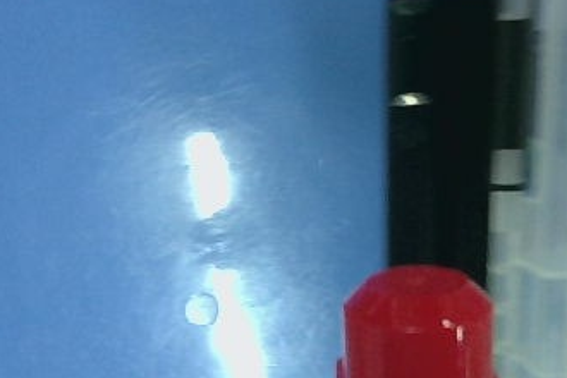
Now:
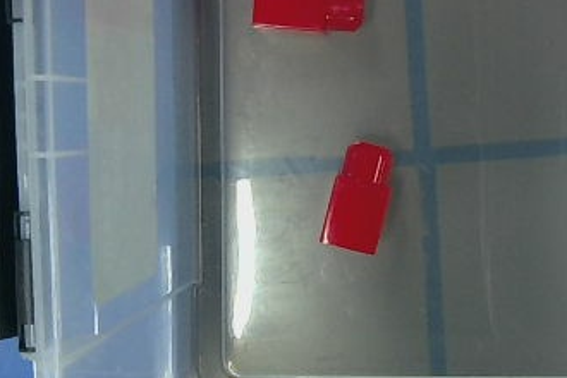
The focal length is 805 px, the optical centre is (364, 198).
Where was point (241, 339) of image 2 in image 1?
out of view
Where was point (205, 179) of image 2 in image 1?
hidden
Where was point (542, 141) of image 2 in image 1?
out of view
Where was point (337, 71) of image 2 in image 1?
out of view
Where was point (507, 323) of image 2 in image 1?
out of view
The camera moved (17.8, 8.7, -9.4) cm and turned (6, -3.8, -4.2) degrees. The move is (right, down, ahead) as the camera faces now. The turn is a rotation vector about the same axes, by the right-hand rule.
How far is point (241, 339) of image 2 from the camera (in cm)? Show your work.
In image 1: out of view, so can't triangulate
Estimated depth ≈ 47.0 cm
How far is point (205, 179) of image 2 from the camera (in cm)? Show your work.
In image 1: hidden, so can't triangulate
Estimated depth ≈ 45.6 cm
